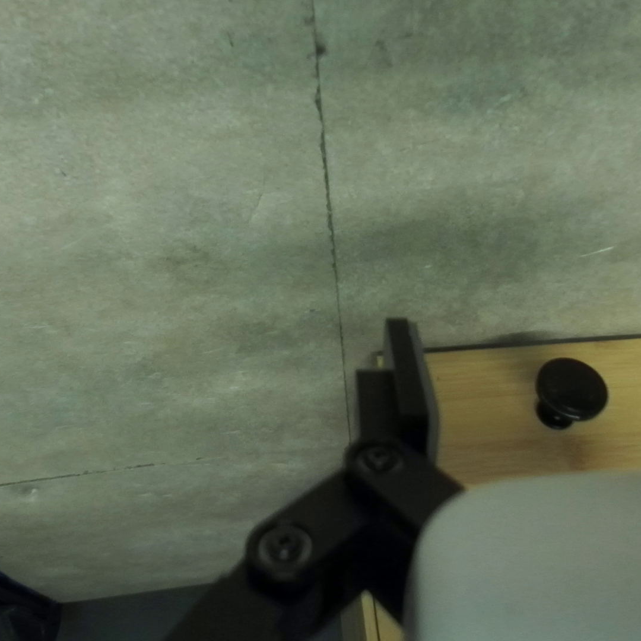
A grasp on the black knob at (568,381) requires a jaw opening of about 0.031 m.
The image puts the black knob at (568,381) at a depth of 0.273 m.
